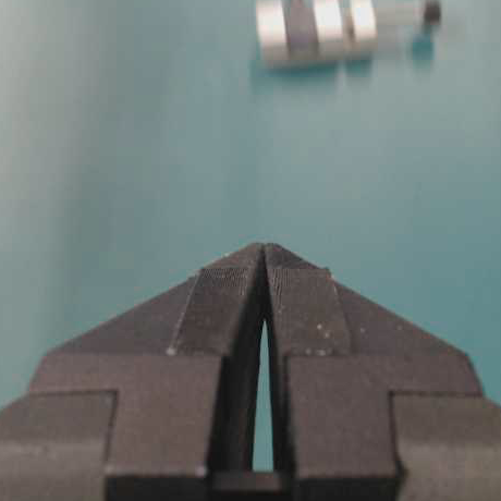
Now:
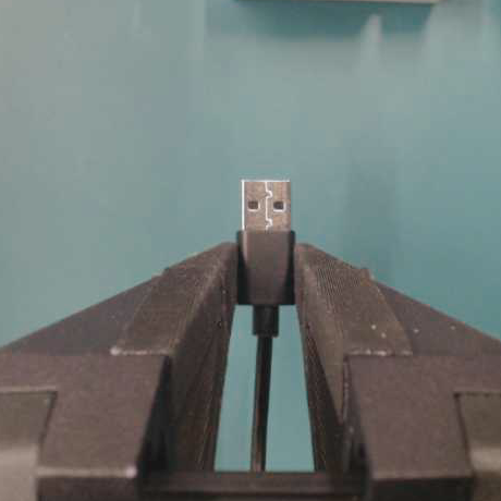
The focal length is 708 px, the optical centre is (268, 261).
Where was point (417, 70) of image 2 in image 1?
[369, 89]
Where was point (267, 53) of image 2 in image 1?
[285, 94]
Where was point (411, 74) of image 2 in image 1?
[366, 91]
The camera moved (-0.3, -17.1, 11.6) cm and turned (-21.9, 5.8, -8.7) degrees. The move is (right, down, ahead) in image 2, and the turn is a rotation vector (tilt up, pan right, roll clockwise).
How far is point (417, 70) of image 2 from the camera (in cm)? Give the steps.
Match in image 1: (369, 89)
Lens distortion: small
Without the rotation = (369, 89) rotated by (21.9, -5.8, 8.7) degrees = (360, -223)
Parallax in y = -223 - 70 = -293 px
Pixels from centre = -223 - 261 = -484 px
Depth = (focal length * move down - pixels from centre * move ahead) / parallax = (708 * (-17.1) - (-484) * 11.6) / (-293) = (-12106.8 - (-5614.4)) / (-293) = -6492.4 / (-293) = 22.2 cm
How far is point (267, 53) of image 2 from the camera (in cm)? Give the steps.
Match in image 1: (285, 94)
Lens distortion: small
Without the rotation = (285, 94) rotated by (21.9, -5.8, 8.7) degrees = (262, -237)
Parallax in y = -237 - 53 = -290 px
Pixels from centre = -237 - 261 = -498 px
Depth = (focal length * move down - pixels from centre * move ahead) / parallax = (708 * (-17.1) - (-498) * 11.6) / (-290) = (-12106.8 - (-5776.8)) / (-290) = -6330 / (-290) = 21.8 cm
